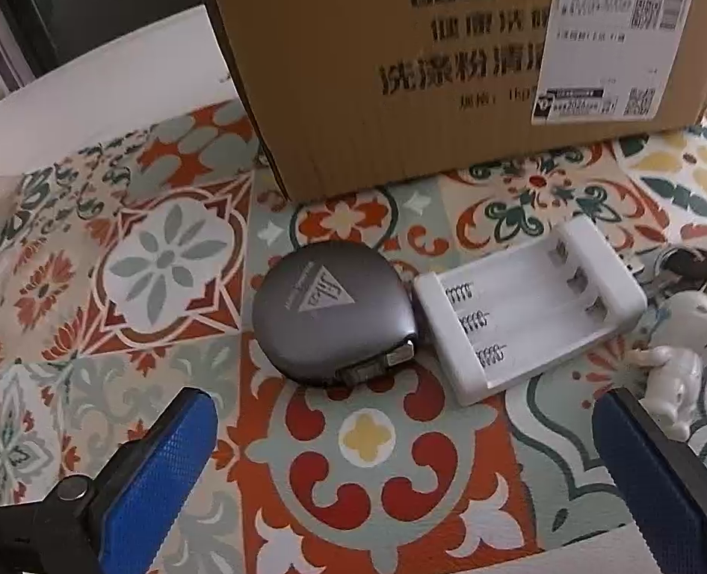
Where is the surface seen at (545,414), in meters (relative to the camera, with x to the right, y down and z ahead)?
(0.064, 0.044, 0.141)

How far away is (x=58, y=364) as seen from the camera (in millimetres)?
199

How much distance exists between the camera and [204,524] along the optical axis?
14.3cm

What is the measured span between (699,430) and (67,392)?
0.266 metres

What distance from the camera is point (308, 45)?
149 mm

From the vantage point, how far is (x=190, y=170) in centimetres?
26.2

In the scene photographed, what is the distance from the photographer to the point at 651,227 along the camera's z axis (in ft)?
0.565

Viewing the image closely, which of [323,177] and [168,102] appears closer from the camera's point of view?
[323,177]

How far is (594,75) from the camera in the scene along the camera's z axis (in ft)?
0.550

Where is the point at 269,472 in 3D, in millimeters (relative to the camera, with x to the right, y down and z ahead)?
(-31, 65, 151)

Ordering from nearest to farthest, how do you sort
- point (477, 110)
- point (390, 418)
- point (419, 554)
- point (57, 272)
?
point (419, 554), point (390, 418), point (477, 110), point (57, 272)

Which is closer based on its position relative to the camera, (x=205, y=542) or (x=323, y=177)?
(x=205, y=542)

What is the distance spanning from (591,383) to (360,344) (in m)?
0.082

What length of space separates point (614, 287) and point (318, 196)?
13.5 cm

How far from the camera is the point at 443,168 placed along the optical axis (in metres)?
0.207

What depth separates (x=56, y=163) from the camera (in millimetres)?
326

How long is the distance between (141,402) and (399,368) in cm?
11.0
